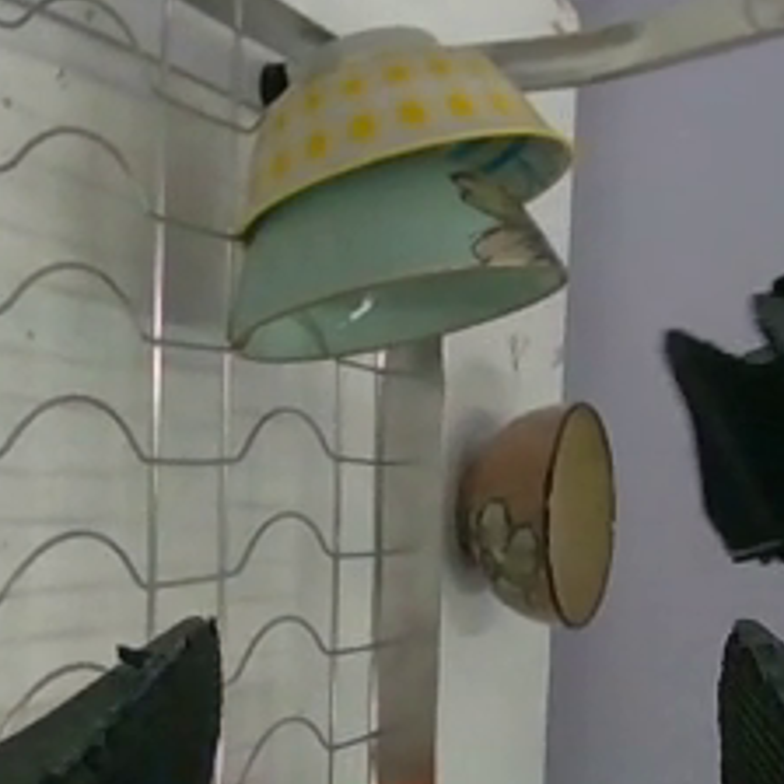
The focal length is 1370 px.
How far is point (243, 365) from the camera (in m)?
0.549
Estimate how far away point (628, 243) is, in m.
1.011
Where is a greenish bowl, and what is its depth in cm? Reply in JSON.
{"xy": [418, 246], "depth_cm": 44.9}
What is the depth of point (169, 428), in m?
0.504
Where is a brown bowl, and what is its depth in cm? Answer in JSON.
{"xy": [533, 509], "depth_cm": 73.9}
